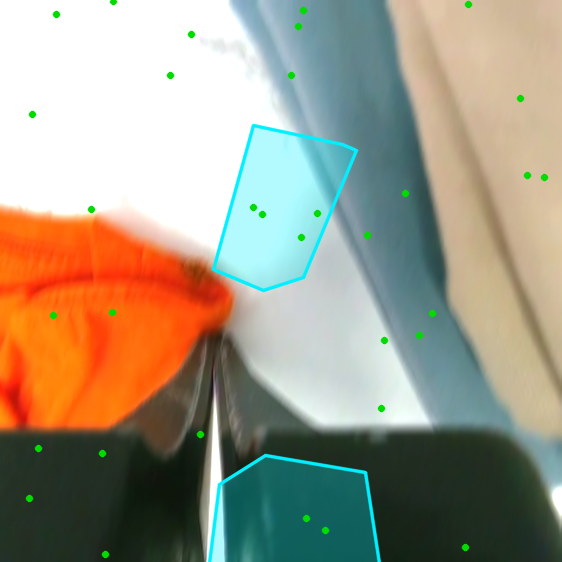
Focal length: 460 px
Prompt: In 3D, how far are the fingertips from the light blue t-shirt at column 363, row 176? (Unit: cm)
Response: 7.2

